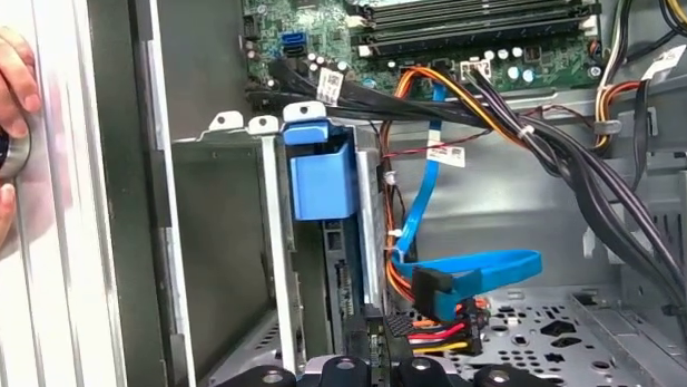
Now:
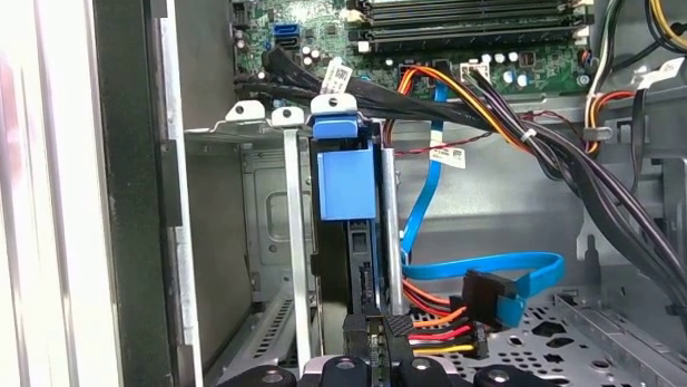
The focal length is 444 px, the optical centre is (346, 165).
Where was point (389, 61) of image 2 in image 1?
[391, 64]
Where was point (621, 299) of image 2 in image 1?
[640, 299]
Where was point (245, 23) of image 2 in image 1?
[255, 35]
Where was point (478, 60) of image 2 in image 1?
[479, 58]
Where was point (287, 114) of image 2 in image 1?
[263, 122]
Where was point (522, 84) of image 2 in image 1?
[529, 79]
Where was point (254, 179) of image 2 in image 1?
hidden
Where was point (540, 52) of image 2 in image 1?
[548, 46]
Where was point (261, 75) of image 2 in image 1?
[270, 82]
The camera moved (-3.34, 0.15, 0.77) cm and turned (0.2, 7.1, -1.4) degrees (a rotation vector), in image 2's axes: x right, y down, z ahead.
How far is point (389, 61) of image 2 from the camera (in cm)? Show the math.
In image 1: (391, 64)
Lens distortion: small
Without the rotation = (391, 64) rotated by (-0.2, -7.1, 1.4) degrees = (338, 67)
Disparity in x = 338 - 389 = -51 px
Pixels from centre = 338 - 346 = -8 px
Depth = (focal length * move right - pixels from centre * move ahead) / disparity = (444 * (-3.34) - (-8) * 0.77) / (-51) = (-1482.96 - (-6.16)) / (-51) = -1476.8 / (-51) = 29.0 cm
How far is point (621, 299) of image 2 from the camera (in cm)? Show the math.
In image 1: (640, 299)
Lens distortion: small
Without the rotation = (640, 299) rotated by (-0.2, -7.1, 1.4) degrees = (564, 297)
Disparity in x = 564 - 621 = -57 px
Pixels from centre = 564 - 346 = 218 px
Depth = (focal length * move right - pixels from centre * move ahead) / disparity = (444 * (-3.34) - 218 * 0.77) / (-57) = (-1482.96 - 167.86) / (-57) = -1650.82 / (-57) = 29.0 cm
